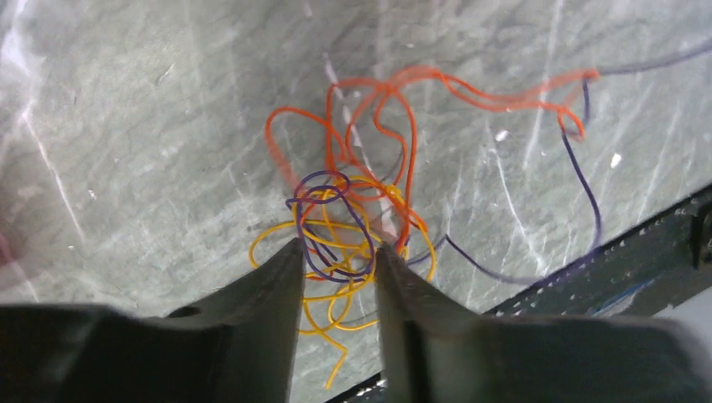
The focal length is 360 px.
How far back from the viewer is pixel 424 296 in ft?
0.287

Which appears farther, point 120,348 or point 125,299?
point 125,299

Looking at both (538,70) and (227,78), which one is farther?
(538,70)

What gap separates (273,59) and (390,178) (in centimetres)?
8.9

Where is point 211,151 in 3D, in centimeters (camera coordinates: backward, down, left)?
(-17.3, -2.5, 6.9)

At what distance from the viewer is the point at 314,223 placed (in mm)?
205

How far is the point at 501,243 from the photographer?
0.842 feet

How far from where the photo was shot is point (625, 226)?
0.958ft

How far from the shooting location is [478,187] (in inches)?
9.09

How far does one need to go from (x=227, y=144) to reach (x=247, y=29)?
5.3 centimetres

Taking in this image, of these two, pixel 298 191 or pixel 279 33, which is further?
pixel 298 191

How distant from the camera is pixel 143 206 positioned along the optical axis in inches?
6.84

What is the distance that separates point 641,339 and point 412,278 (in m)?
0.071

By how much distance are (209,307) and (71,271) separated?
0.475 feet

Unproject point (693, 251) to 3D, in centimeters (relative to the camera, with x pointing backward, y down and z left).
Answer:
(-32.9, 4.4, -31.0)

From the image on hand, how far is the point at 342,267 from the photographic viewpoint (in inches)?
8.78

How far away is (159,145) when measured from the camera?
0.165m

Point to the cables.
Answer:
[353, 210]
